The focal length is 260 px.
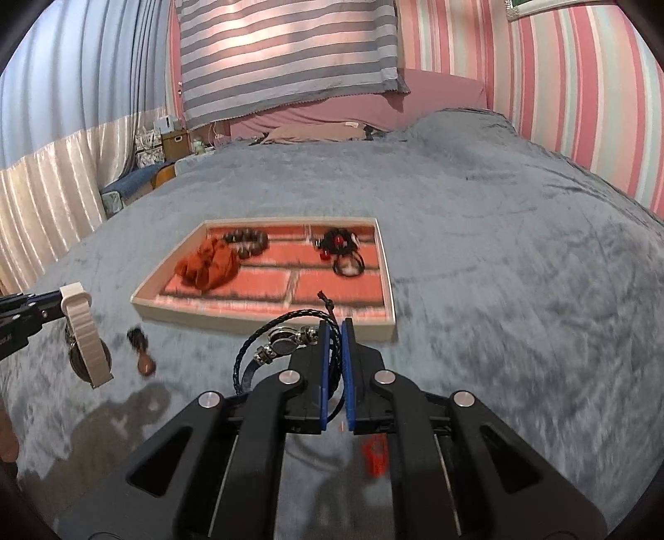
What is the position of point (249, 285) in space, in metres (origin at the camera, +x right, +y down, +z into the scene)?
(-0.115, 0.029, 0.344)

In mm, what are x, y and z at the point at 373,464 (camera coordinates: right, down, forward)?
(32, 156, 153)

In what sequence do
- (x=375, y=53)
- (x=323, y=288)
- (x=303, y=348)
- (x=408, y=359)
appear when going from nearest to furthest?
(x=303, y=348), (x=408, y=359), (x=323, y=288), (x=375, y=53)

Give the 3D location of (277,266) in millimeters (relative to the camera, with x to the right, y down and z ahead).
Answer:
(-81, 3, 379)

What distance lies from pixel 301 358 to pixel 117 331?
0.341 m

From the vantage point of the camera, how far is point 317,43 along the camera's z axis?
1311mm

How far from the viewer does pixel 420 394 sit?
0.227ft

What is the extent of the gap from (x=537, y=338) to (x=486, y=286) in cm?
11.0

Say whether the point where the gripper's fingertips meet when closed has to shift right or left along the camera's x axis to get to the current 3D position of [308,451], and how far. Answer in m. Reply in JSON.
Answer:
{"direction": "left", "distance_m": 0.020}

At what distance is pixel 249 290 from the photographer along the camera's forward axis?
1.098 ft

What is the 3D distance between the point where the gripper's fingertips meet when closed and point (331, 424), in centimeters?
11.5

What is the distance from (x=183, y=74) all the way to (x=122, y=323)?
2245 millimetres

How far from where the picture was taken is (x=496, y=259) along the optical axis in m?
0.358

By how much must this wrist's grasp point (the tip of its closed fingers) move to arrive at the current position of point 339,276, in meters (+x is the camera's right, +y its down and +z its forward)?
(0.009, -0.020, 0.228)

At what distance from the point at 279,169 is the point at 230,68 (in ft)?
4.573

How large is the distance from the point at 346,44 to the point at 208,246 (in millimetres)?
1803

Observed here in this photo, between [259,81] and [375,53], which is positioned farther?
[259,81]

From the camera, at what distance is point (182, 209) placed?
62.8 centimetres

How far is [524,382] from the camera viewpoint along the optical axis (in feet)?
0.619

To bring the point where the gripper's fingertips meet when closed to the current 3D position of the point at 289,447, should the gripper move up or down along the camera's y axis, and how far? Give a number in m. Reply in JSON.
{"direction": "down", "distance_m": 0.114}

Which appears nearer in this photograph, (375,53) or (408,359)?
(408,359)

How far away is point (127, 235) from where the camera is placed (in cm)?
52.2

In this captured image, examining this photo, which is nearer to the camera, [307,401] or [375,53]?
[307,401]

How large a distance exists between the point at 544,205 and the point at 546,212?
26 millimetres

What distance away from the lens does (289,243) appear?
43.9 centimetres

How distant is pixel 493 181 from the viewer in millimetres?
586

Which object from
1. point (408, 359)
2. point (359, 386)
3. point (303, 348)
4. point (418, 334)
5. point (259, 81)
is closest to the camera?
point (359, 386)
